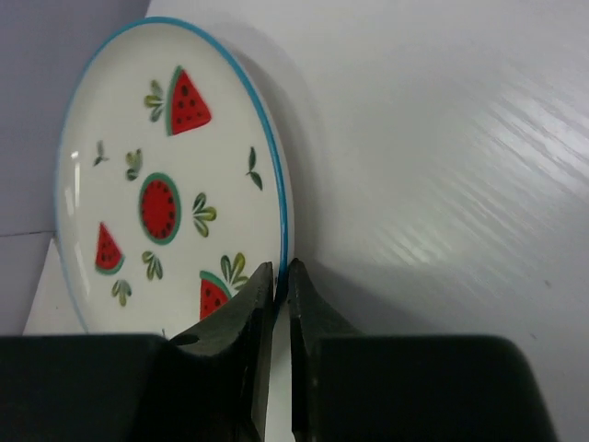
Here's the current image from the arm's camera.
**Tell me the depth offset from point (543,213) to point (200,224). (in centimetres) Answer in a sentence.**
Point (200,224) sits deeper in the scene than point (543,213), by 9.5 centimeters.

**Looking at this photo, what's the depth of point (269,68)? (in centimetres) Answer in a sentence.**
The picture puts point (269,68) at a depth of 15.7 centimeters.

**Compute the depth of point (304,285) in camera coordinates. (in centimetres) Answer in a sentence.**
Point (304,285) sits 11.6 centimeters from the camera.

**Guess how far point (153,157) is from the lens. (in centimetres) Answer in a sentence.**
By my estimate, point (153,157) is 21.3 centimeters from the camera.

